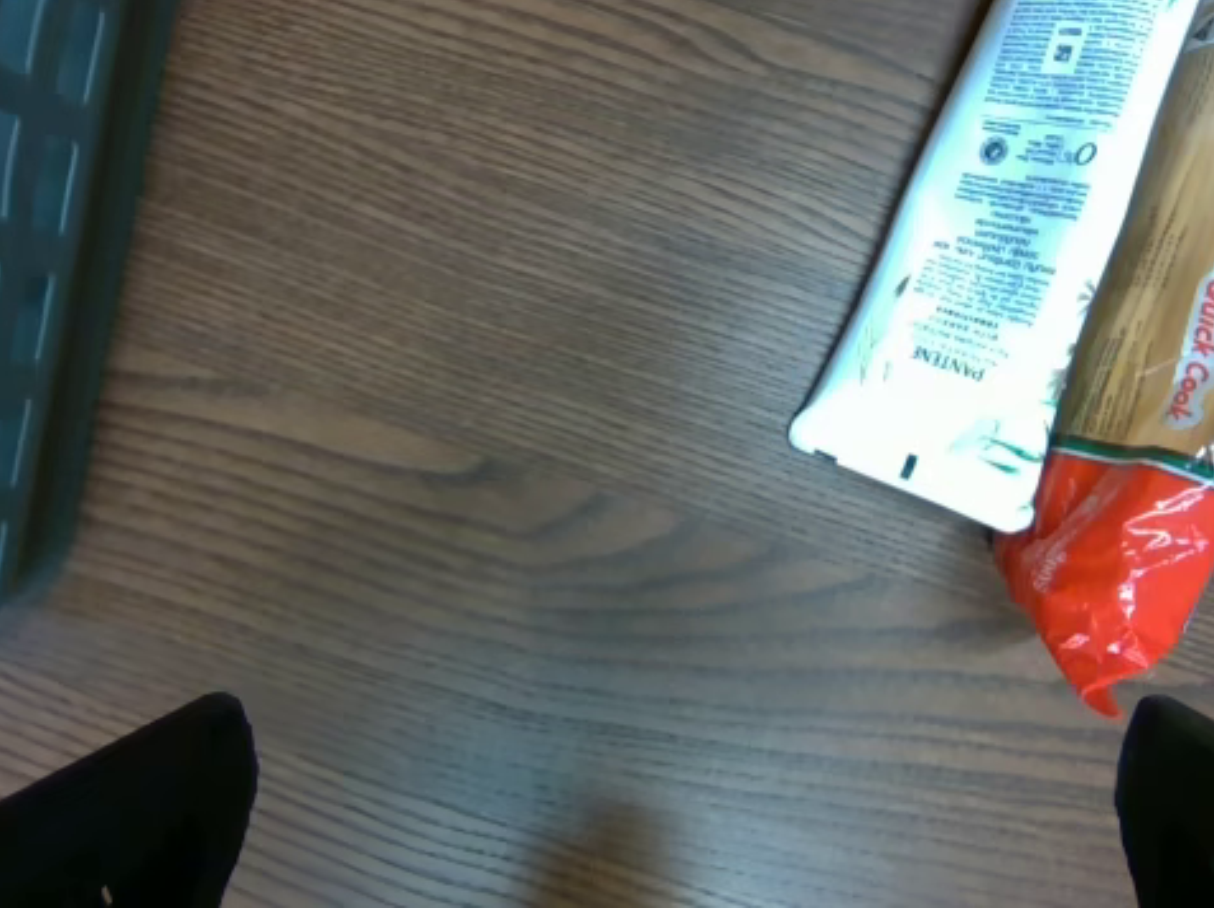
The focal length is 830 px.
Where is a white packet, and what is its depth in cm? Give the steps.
Location: (927, 415)
Opposite edges: (905, 200), (1104, 263)
Size in the image = sqrt((1104 - 905)^2 + (263 - 200)^2) = 209 px
True size: about 6.0 cm
Depth = focal length * true size / size in the image = 830 * 6.0 / 209 = 23.8 cm
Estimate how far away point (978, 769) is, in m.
0.278
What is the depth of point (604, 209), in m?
0.270
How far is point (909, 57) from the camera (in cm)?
26.5
